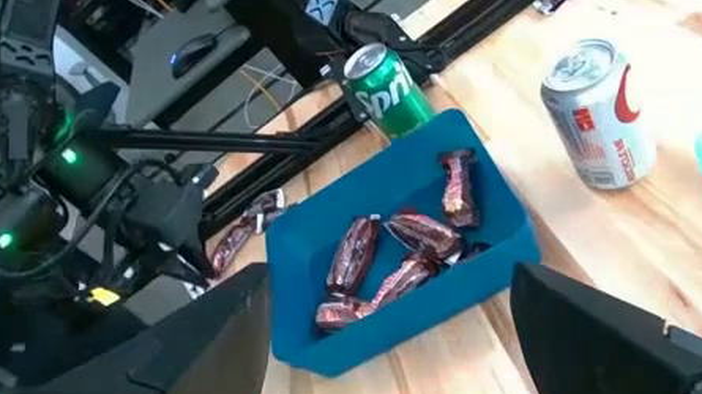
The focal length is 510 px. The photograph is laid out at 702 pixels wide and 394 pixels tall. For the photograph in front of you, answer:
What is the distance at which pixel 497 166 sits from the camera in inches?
21.12

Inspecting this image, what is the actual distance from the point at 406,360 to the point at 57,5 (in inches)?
17.01

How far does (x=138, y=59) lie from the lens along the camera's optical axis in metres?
1.44

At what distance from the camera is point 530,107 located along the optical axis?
1.842 ft

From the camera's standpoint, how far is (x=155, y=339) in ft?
0.23

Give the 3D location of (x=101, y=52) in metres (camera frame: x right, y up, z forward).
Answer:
(-1.728, 1.001, 3.524)

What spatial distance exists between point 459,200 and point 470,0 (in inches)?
14.11

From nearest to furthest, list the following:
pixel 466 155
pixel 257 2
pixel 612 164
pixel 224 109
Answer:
pixel 612 164 < pixel 466 155 < pixel 257 2 < pixel 224 109

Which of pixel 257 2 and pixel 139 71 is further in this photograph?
pixel 139 71

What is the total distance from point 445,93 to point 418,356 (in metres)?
0.35

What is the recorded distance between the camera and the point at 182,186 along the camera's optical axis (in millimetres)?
468

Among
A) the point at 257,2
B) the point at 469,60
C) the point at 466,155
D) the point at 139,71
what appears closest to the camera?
the point at 466,155

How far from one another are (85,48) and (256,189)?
130.81 inches

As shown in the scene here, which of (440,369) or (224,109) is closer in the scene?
(440,369)

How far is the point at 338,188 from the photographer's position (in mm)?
564

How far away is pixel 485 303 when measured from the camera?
0.45 m

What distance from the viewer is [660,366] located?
0.06m

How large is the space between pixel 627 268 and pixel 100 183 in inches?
17.74

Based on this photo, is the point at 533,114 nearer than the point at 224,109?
Yes

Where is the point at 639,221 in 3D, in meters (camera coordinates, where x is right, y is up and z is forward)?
(0.235, -0.020, 0.414)

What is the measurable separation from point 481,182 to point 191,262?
31.4cm

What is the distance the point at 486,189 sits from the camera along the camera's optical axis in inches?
20.34

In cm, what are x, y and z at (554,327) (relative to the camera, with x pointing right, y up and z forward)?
(3.5, -2.2, 8.7)
